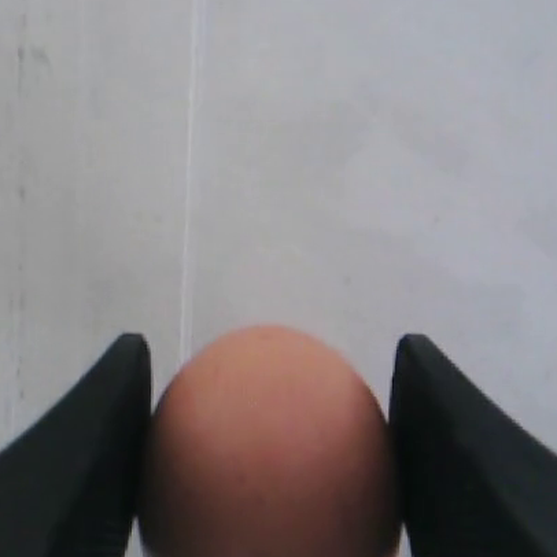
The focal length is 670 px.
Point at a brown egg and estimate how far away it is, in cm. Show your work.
Position in the image: (270, 458)
Endpoints: (148, 443), (390, 443)
Size in pixels = 390 - 148 = 242 px
Physical size ~ 3.5 cm
Distance = focal length * physical size / size in pixels = 670 * 3.5 / 242 = 9.7 cm
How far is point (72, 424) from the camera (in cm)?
8.6
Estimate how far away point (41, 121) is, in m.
0.150
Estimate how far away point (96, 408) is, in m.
0.090
